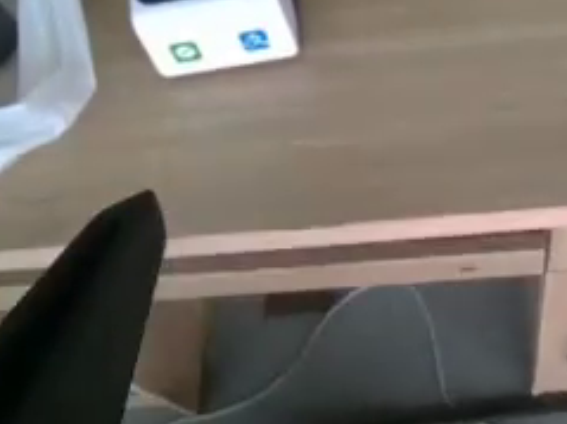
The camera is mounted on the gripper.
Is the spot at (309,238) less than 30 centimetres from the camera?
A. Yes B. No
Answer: B.
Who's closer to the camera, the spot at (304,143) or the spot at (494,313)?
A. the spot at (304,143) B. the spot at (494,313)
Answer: A.
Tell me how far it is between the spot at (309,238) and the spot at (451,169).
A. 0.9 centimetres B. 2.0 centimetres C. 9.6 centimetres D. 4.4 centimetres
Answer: C.
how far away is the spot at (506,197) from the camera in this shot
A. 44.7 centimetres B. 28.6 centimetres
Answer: A.
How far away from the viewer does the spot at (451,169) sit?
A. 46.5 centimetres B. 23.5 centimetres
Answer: A.
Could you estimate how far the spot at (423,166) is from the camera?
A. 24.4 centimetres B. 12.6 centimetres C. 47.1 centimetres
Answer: C.
